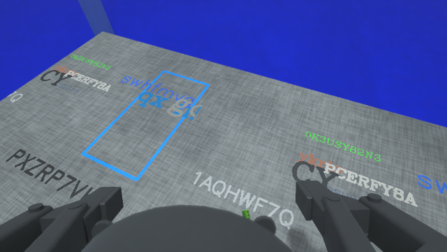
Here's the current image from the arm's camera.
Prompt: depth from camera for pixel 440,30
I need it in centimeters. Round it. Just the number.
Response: 167

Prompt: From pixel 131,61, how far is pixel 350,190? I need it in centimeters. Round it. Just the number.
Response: 26

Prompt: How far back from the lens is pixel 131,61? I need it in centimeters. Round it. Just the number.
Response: 28

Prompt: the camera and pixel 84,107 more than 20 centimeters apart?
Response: yes

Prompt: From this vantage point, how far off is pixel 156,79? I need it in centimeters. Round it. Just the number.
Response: 26

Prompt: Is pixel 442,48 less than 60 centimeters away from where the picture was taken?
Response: no

